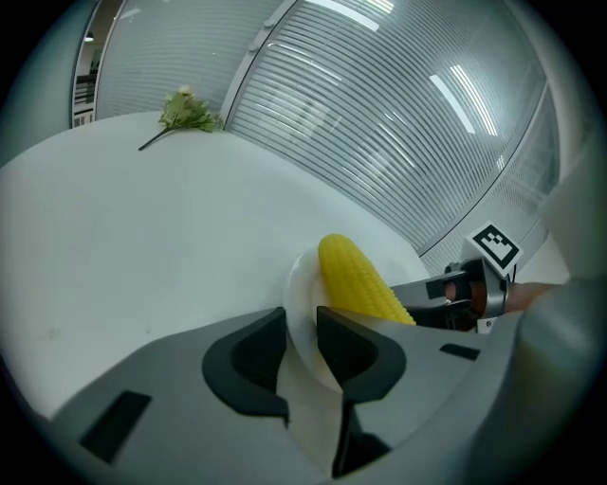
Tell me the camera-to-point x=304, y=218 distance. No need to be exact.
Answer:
0.24 m
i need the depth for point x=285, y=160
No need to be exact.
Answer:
0.43 m
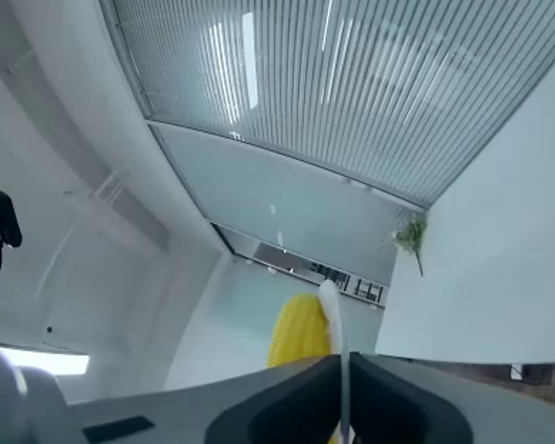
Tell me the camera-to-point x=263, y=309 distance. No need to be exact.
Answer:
2.70 m
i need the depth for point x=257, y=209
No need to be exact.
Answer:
1.59 m
